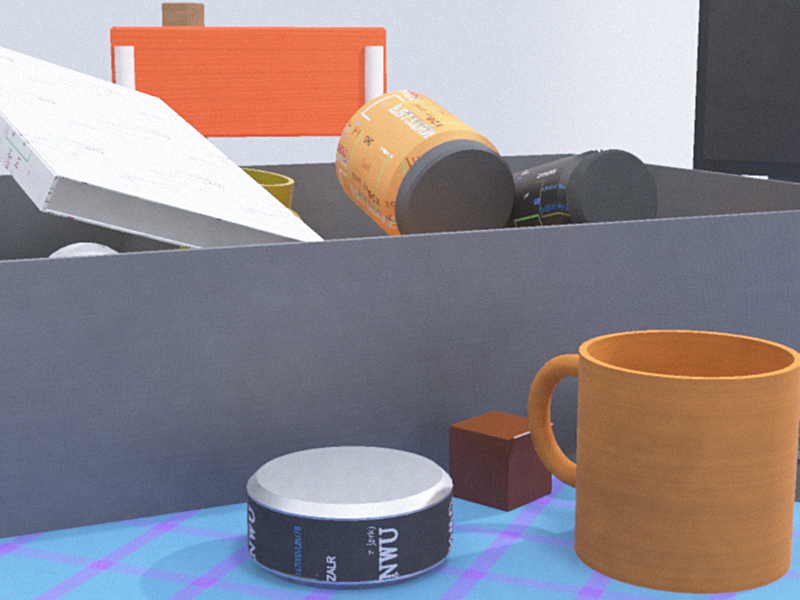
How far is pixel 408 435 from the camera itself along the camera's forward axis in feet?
2.16

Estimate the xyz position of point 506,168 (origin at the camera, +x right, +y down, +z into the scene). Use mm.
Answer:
(68, -84, 861)

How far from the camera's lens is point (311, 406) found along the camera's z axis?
0.63 metres

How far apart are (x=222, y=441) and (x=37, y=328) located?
100 millimetres

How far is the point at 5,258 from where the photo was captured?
3.116 feet

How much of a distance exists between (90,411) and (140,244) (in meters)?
0.41

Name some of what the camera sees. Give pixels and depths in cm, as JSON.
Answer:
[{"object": "cube", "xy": [496, 462], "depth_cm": 61.5}, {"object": "jar", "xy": [422, 168], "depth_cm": 83.5}]

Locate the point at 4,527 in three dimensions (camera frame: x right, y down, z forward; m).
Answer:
(-0.170, 0.098, 0.581)

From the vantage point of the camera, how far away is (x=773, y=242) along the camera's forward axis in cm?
73.3

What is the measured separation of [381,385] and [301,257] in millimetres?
76

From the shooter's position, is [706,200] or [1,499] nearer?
[1,499]

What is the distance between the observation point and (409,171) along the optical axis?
842mm

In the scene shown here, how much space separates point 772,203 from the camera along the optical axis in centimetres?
90.6

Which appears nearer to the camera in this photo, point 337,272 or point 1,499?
point 1,499

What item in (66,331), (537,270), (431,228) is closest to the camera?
(66,331)

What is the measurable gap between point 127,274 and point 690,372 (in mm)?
250

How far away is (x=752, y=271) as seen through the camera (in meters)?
0.73

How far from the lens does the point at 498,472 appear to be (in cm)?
61.5
